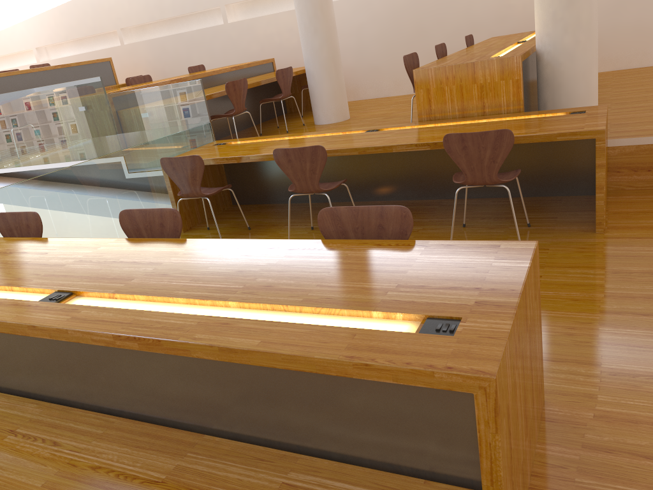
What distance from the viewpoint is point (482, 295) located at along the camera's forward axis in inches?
59.4

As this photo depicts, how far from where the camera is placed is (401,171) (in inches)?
174

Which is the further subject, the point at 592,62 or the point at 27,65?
the point at 27,65

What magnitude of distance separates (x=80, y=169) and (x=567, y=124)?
322 cm

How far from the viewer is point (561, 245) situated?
3.21m

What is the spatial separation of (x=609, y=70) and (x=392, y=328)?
21.8ft

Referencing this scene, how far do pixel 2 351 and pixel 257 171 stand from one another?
323 centimetres

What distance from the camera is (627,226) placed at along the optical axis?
330 cm

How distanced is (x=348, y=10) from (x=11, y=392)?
706 cm

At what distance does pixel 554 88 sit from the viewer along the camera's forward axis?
13.8 feet

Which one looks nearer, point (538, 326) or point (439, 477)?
point (439, 477)

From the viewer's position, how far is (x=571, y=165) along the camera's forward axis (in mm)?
3882

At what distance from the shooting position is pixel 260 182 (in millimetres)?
5052

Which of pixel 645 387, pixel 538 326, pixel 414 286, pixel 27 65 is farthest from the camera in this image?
pixel 27 65

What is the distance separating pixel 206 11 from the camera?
9.05 metres

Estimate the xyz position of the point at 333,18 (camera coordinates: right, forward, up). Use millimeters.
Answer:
(81, 6271, 2507)

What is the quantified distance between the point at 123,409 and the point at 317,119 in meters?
5.21

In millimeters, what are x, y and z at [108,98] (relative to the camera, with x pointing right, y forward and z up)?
(-2073, 5383, 1393)

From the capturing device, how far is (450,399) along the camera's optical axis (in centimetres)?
125

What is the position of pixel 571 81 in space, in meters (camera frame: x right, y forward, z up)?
(1.79, 4.12, 1.19)

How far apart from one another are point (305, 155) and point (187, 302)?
6.33ft

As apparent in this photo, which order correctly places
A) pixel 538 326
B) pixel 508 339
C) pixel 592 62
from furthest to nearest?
pixel 592 62 > pixel 538 326 > pixel 508 339
